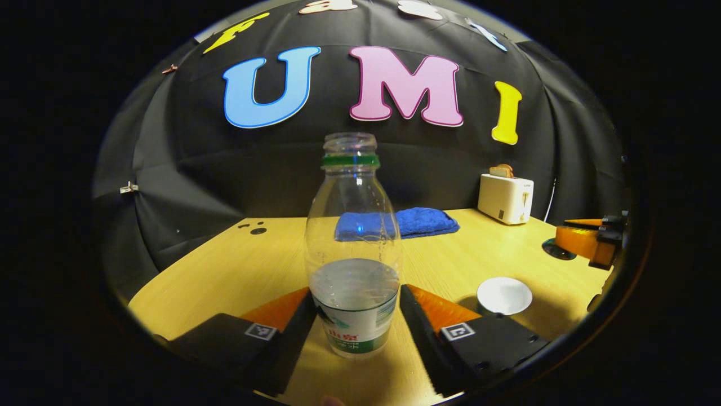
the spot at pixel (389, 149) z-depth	506 mm
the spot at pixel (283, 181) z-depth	527 mm
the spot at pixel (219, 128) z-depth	402 mm
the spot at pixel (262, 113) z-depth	399 mm
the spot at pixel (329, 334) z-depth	109 mm
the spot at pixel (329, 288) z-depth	96 mm
